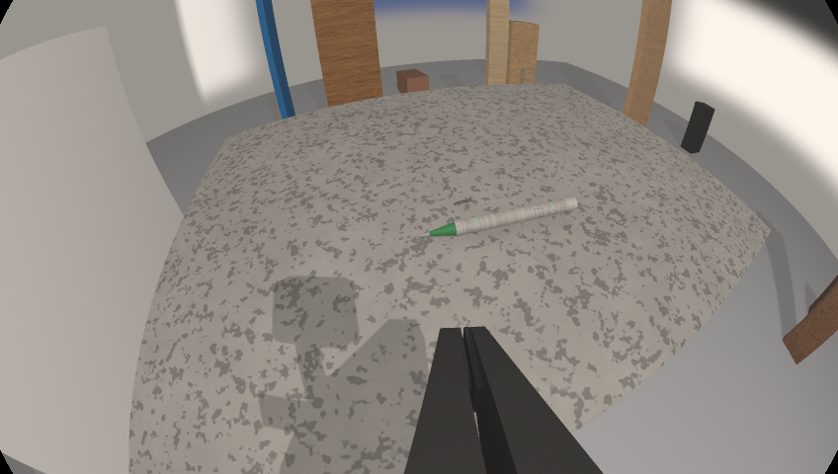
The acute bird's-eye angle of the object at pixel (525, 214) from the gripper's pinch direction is 14 deg.
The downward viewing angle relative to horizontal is 44 deg.
